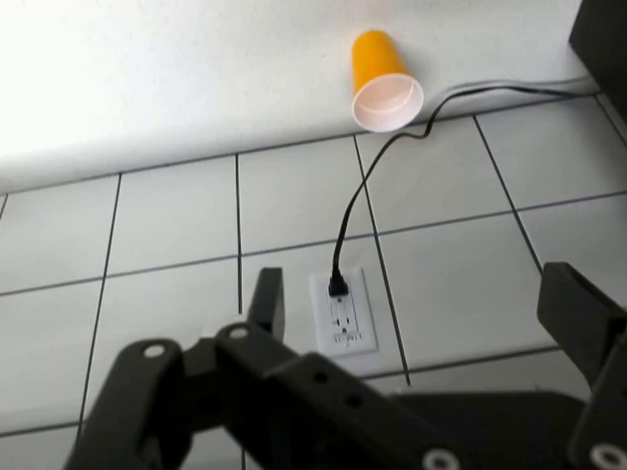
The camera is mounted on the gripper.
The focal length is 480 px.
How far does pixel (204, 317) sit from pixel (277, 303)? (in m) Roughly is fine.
0.54 m
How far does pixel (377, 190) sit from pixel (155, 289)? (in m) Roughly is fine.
0.36 m
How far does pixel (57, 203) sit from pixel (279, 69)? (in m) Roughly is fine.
0.44 m
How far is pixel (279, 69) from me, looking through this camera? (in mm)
686 mm
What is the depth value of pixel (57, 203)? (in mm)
804 mm
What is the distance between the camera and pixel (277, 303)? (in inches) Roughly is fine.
5 in
